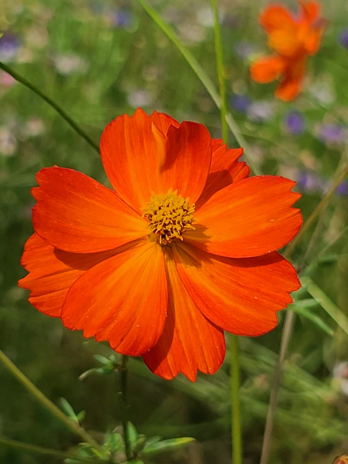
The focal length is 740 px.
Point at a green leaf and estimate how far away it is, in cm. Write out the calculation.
Pixel: (167, 445)
Edge pixels: (142, 452), (194, 438)
Span in pixels = √((194 - 142)² + (452 - 438)²) = 54 px
Actual span ≈ 1.2 cm
Distance = focal length × actual span / span in pixels = 740 × 1.2 / 54 = 16.4 cm
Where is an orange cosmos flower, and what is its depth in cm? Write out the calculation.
Pixel: (163, 245)
Edge pixels: (35, 231), (290, 264)
Span in pixels = √((290 - 35)² + (264 - 231)²) = 257 px
Actual span ≈ 5.7 cm
Distance = focal length × actual span / span in pixels = 740 × 5.7 / 257 = 16.4 cm
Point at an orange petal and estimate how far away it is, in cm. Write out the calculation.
Pixel: (185, 336)
Edge pixels: (170, 252), (191, 380)
Span in pixels = √((191 - 170)² + (380 - 252)²) = 130 px
Actual span ≈ 2.8 cm
Distance = focal length × actual span / span in pixels = 740 × 2.8 / 130 = 15.9 cm
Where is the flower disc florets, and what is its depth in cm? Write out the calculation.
Pixel: (169, 216)
Edge pixels: (163, 244), (175, 190)
Span in pixels = √((175 - 163)² + (244 - 190)²) = 55 px
Actual span ≈ 1.3 cm
Distance = focal length × actual span / span in pixels = 740 × 1.3 / 55 = 17.5 cm
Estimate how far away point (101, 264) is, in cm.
16.0
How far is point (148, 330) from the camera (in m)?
0.152
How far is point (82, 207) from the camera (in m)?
0.165
